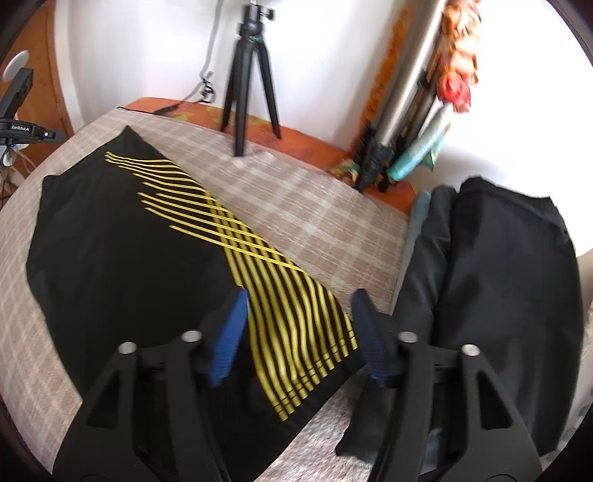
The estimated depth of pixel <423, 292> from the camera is 149 mm.
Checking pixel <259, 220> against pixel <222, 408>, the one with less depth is pixel <222, 408>.
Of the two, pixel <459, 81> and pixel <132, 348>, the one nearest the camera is pixel <132, 348>.
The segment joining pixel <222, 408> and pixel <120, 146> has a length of 379 mm.
